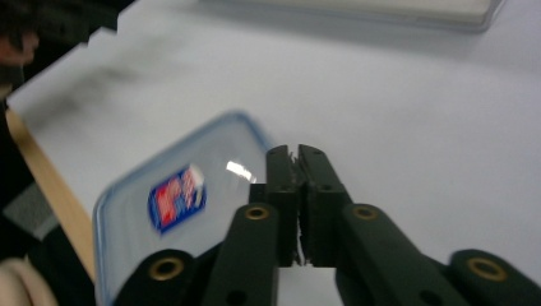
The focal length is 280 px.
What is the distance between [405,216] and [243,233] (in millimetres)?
141

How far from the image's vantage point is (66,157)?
0.320 metres

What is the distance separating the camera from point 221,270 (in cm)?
5.3

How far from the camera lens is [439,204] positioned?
6.59 inches

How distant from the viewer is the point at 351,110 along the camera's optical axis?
0.746 ft

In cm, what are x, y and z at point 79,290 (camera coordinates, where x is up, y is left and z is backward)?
(-14.8, 20.5, -29.6)

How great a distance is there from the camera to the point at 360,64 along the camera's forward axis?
25.3 centimetres

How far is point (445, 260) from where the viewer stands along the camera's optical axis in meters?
0.150

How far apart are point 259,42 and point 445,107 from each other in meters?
0.210

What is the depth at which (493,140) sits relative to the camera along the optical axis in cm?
17.8

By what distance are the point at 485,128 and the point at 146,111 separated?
1.051ft

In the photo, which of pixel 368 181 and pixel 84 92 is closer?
pixel 368 181

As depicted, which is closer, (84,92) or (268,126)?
(268,126)

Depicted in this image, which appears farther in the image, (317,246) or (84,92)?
(84,92)

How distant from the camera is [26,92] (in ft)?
1.472

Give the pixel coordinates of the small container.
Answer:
(172, 211)

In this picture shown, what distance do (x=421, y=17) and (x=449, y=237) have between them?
197mm

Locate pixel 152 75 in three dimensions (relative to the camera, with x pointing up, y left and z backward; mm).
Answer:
(100, 153, -360)
